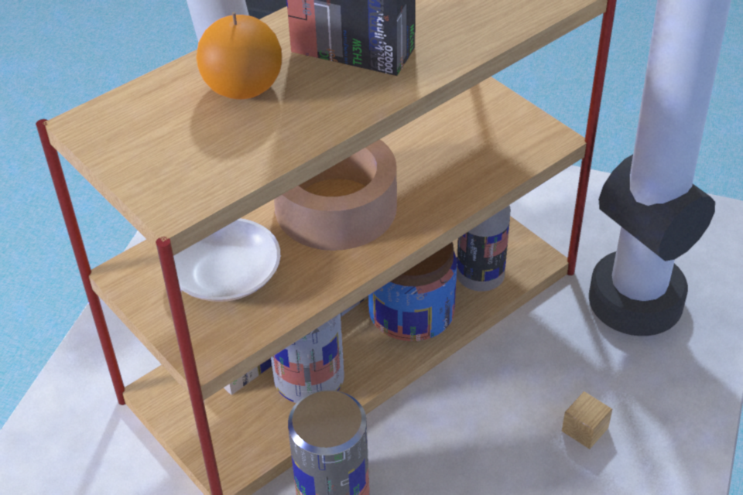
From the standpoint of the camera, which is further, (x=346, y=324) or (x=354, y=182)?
(x=346, y=324)

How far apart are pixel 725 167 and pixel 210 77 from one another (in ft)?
6.161

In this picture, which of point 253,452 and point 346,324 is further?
point 346,324

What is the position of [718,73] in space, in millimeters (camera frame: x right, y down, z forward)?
(829, -417, 2748)

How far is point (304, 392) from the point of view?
108.0cm

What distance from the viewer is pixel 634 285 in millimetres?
1148

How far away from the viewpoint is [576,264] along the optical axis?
1246mm

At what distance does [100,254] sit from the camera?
2.369 meters

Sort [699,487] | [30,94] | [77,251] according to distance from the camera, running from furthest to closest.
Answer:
[30,94] > [699,487] > [77,251]

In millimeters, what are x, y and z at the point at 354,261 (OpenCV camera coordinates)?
(-14, 12, 1000)

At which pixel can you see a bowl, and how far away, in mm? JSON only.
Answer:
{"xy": [228, 262], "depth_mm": 997}

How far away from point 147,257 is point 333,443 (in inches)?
9.20

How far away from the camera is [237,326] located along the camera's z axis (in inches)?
37.43

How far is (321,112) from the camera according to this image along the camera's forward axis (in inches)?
34.64

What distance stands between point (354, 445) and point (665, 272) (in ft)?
1.261

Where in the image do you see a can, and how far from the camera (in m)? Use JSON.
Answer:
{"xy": [329, 445], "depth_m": 0.942}

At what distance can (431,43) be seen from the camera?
3.080ft

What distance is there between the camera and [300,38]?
92.0cm

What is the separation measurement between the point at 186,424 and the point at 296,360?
13.1cm
